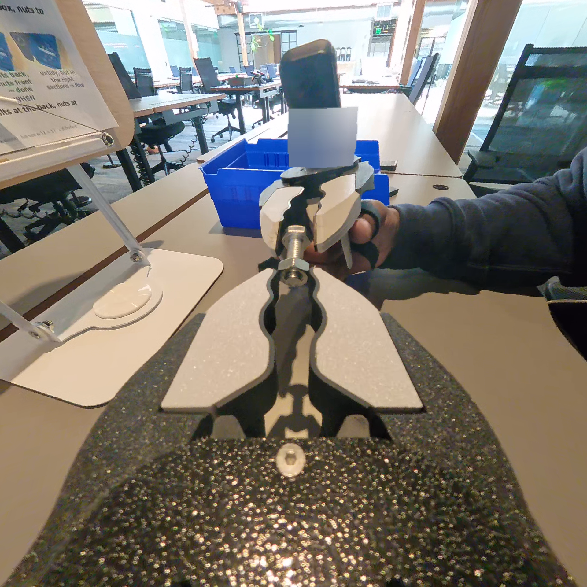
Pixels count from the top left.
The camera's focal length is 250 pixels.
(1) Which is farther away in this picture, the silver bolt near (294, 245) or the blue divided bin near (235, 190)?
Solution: the blue divided bin
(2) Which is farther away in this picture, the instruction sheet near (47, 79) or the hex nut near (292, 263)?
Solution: the instruction sheet
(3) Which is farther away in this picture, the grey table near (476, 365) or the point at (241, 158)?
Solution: the point at (241, 158)
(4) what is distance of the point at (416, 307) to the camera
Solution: roughly 291 mm
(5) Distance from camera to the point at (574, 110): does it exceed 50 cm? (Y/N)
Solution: Y
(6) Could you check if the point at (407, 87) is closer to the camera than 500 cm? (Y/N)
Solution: Y
